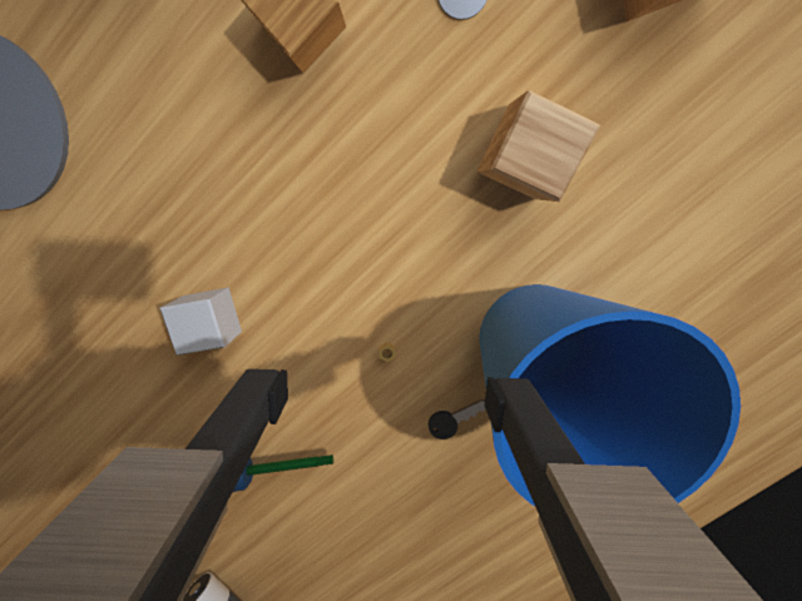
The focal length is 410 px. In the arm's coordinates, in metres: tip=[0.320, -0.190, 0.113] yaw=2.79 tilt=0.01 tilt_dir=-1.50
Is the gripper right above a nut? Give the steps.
Nut: pixel (384, 356)
Where the gripper would land: (390, 304)
Offset right in the image: about -0.002 m
Offset up in the image: about -0.032 m
Image right, in the arm's axes = (cos(yaw), sin(yaw)) = (cos(2.79), sin(2.79)) = (-0.939, 0.344)
Image up, in the arm's axes = (-sin(yaw), cos(yaw)) = (-0.344, -0.939)
Move = offset right * image right + offset up * image up = -0.002 * (-0.939, 0.344) + (-0.032) * (-0.344, -0.939) = (0.013, 0.029) m
Target = tip + move = (0.320, -0.190) + (0.013, 0.029) = (0.333, -0.161) m
Distance to move = sqrt(0.013^2 + 0.029^2) = 0.032 m
Lined up (within 0.02 m)? 0.032 >= 0.02, so no
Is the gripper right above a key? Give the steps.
Key: pixel (453, 420)
Where the gripper would land: (390, 304)
Offset right in the image: about 0.043 m
Offset up in the image: about -0.073 m
Image right, in the arm's axes = (cos(yaw), sin(yaw)) = (cos(2.79), sin(2.79)) = (-0.939, 0.344)
Image up, in the arm's axes = (-sin(yaw), cos(yaw)) = (-0.344, -0.939)
Move = offset right * image right + offset up * image up = 0.043 * (-0.939, 0.344) + (-0.073) * (-0.344, -0.939) = (-0.015, 0.083) m
Target = tip + move = (0.320, -0.190) + (-0.015, 0.083) = (0.305, -0.107) m
Distance to move = sqrt((-0.015)^2 + 0.083^2) = 0.084 m
Lined up (within 0.02 m)? 0.084 >= 0.02, so no
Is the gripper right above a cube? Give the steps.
Cube: pixel (538, 147)
Where the gripper would land: (390, 304)
Offset right in the image: about 0.064 m
Offset up in the image: about 0.087 m
Image right, in the arm's axes = (cos(yaw), sin(yaw)) = (cos(2.79), sin(2.79)) = (-0.939, 0.344)
Image up, in the arm's axes = (-sin(yaw), cos(yaw)) = (-0.344, -0.939)
Move = offset right * image right + offset up * image up = 0.064 * (-0.939, 0.344) + 0.087 * (-0.344, -0.939) = (-0.090, -0.060) m
Target = tip + move = (0.320, -0.190) + (-0.090, -0.060) = (0.230, -0.250) m
Distance to move = sqrt((-0.090)^2 + (-0.060)^2) = 0.108 m
Lined up (within 0.02 m)? 0.108 >= 0.02, so no
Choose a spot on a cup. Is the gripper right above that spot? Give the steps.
Cup: pixel (615, 383)
Where the gripper would land: (390, 304)
Offset right in the image: about 0.118 m
Offset up in the image: about -0.026 m
Image right, in the arm's axes = (cos(yaw), sin(yaw)) = (cos(2.79), sin(2.79)) = (-0.939, 0.344)
Image up, in the arm's axes = (-sin(yaw), cos(yaw)) = (-0.344, -0.939)
Move = offset right * image right + offset up * image up = 0.118 * (-0.939, 0.344) + (-0.026) * (-0.344, -0.939) = (-0.102, 0.065) m
Target = tip + move = (0.320, -0.190) + (-0.102, 0.065) = (0.218, -0.125) m
Distance to move = sqrt((-0.102)^2 + 0.065^2) = 0.121 m
Lined up (within 0.02 m)? 0.121 >= 0.02, so no
